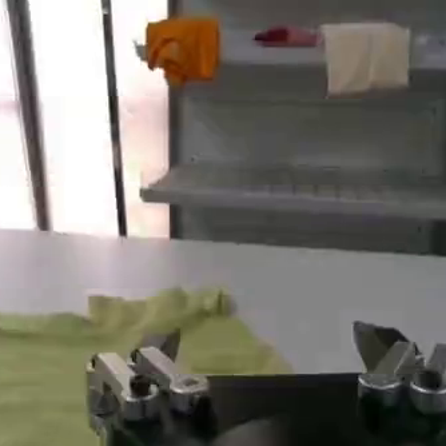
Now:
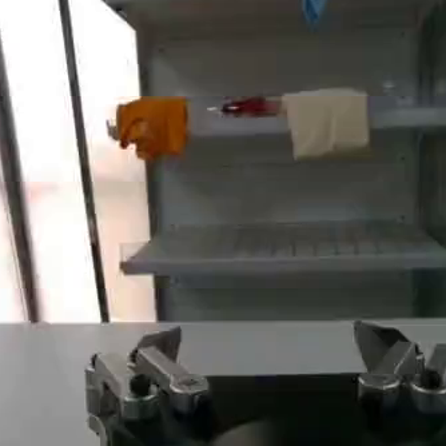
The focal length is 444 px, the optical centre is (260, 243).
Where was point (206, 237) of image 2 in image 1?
[226, 171]
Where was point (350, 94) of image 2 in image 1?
[393, 29]
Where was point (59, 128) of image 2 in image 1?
[79, 48]
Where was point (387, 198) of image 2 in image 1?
[414, 147]
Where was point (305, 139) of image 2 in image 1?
[341, 74]
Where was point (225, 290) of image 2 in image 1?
[240, 228]
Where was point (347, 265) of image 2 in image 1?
[370, 209]
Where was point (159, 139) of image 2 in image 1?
[189, 62]
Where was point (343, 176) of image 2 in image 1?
[372, 121]
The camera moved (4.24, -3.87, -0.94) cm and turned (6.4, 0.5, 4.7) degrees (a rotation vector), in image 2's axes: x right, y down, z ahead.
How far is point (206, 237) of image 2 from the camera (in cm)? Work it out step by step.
Same point in image 1: (226, 171)
Lens distortion: small
Without the rotation = (226, 171) rotated by (-6.4, -0.5, -4.7) degrees = (219, 224)
Disparity in x = 219 - 206 = 13 px
Pixels from centre = 219 - 260 = -41 px
Depth = (focal length * move right - pixels from centre * move ahead) / disparity = (444 * 4.24 - (-41) * (-0.94)) / 13 = (1882.56 - 38.54) / 13 = 1844.02 / 13 = 141.8 cm
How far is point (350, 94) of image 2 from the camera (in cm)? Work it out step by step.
Same point in image 1: (393, 29)
Lens distortion: small
Without the rotation = (393, 29) rotated by (-6.4, -0.5, -4.7) degrees = (368, 78)
Disparity in x = 368 - 350 = 18 px
Pixels from centre = 368 - 260 = 108 px
Depth = (focal length * move right - pixels from centre * move ahead) / disparity = (444 * 4.24 - 108 * (-0.94)) / 18 = (1882.56 - (-101.52)) / 18 = 1984.08 / 18 = 110.2 cm
